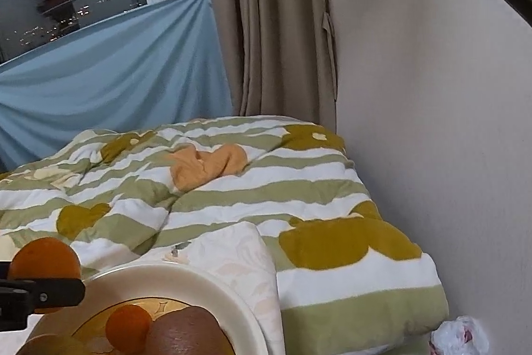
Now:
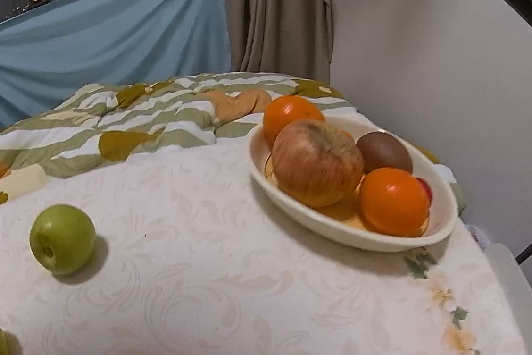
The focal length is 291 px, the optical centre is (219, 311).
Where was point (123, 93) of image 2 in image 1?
[109, 146]
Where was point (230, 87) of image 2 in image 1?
[214, 138]
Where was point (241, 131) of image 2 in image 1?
[199, 202]
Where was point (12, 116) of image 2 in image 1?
[22, 156]
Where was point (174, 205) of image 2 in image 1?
out of view
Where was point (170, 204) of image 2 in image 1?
out of view
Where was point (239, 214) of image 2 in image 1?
out of view
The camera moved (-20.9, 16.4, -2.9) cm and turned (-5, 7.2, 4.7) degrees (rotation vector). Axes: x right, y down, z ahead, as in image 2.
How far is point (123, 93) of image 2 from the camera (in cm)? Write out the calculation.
Same point in image 1: (109, 146)
Lens distortion: too large to triangulate
Depth: about 81.1 cm
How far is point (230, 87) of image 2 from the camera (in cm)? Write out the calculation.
Same point in image 1: (214, 138)
Lens distortion: too large to triangulate
Depth: about 79.4 cm
